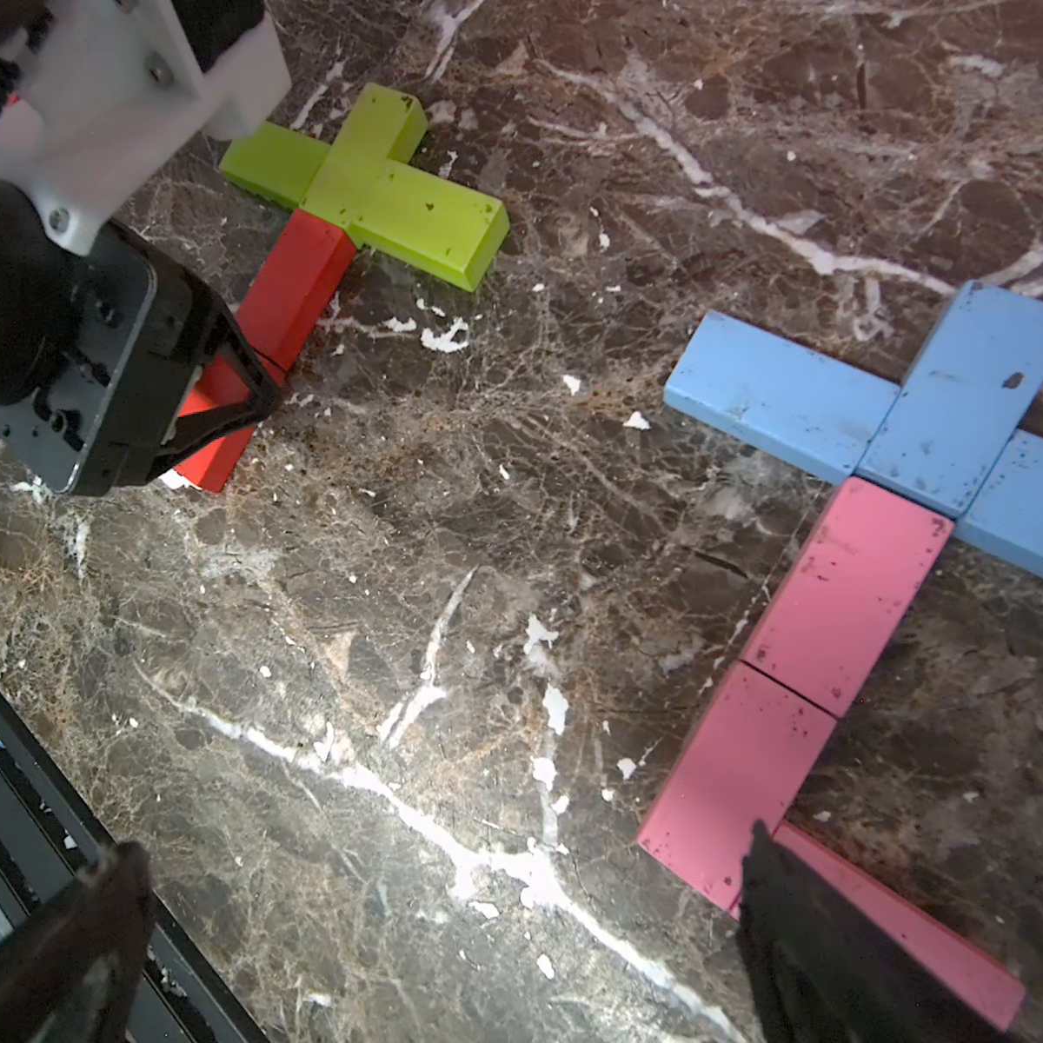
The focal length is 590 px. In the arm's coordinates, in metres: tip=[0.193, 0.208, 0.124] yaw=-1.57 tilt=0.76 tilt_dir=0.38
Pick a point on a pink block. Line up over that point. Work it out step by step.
Pink block: at (874, 545)
Going straight down, the gripper lands at: (552, 772)
Offset right in the picture: about 0.098 m
Offset up in the picture: about 0.065 m
Picture right, in the arm's axes = (cos(yaw), sin(yaw)) = (cos(-1.57), sin(-1.57)) = (0.001, -1.000)
Picture up, in the arm's axes = (-sin(yaw), cos(yaw)) = (1.000, 0.001)
Move = offset right * picture right + offset up * picture up = 0.098 * (0.001, -1.000) + 0.065 * (1.000, 0.001) = (0.065, -0.098) m
Goal = tip + move = (0.193, 0.208) + (0.065, -0.098) = (0.258, 0.110) m
Distance to move = sqrt(0.065^2 + (-0.098)^2) = 0.118 m
Lined up before the move (within 0.02 m)? 0.118 >= 0.02, so no
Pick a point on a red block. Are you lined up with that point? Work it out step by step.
Red block: at (288, 295)
Going straight down, the gripper lands at: (552, 772)
Offset right in the picture: about -0.104 m
Offset up in the picture: about 0.180 m
Picture right, in the arm's axes = (cos(yaw), sin(yaw)) = (cos(-1.57), sin(-1.57)) = (0.001, -1.000)
Picture up, in the arm's axes = (-sin(yaw), cos(yaw)) = (1.000, 0.001)
Move = offset right * picture right + offset up * picture up = -0.104 * (0.001, -1.000) + 0.180 * (1.000, 0.001) = (0.180, 0.104) m
Goal = tip + move = (0.193, 0.208) + (0.180, 0.104) = (0.373, 0.312) m
Distance to move = sqrt(0.180^2 + 0.104^2) = 0.208 m
Lined up (within 0.02 m)? 0.208 >= 0.02, so no
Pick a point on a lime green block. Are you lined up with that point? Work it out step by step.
Lime green block: at (271, 161)
Going straight down, the gripper lands at: (552, 772)
Offset right in the picture: about -0.117 m
Offset up in the picture: about 0.247 m
Picture right, in the arm's axes = (cos(yaw), sin(yaw)) = (cos(-1.57), sin(-1.57)) = (0.001, -1.000)
Picture up, in the arm's axes = (-sin(yaw), cos(yaw)) = (1.000, 0.001)
Move = offset right * picture right + offset up * picture up = -0.117 * (0.001, -1.000) + 0.247 * (1.000, 0.001) = (0.247, 0.117) m
Goal = tip + move = (0.193, 0.208) + (0.247, 0.117) = (0.440, 0.325) m
Distance to move = sqrt(0.247^2 + 0.117^2) = 0.273 m
Lined up (within 0.02 m)? 0.273 >= 0.02, so no
